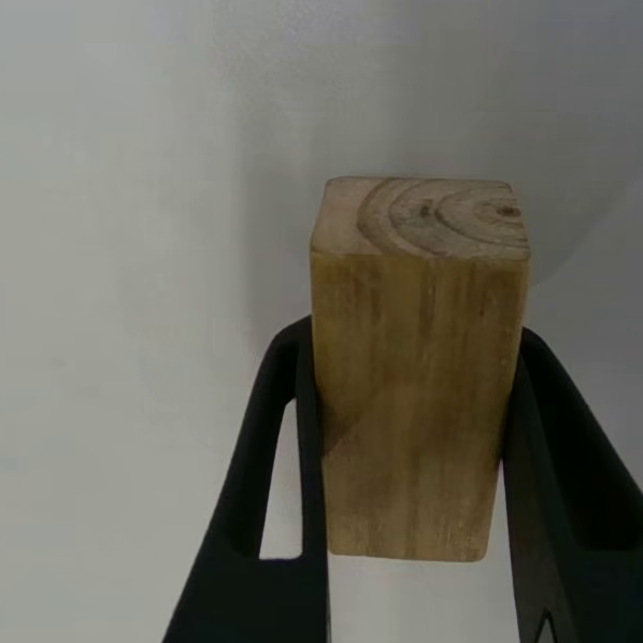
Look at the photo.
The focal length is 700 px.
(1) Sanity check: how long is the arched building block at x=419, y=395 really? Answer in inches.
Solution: 2.6 inches
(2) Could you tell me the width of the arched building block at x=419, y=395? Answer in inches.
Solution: 1.1 inches
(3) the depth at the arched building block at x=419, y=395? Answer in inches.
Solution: 4.1 inches
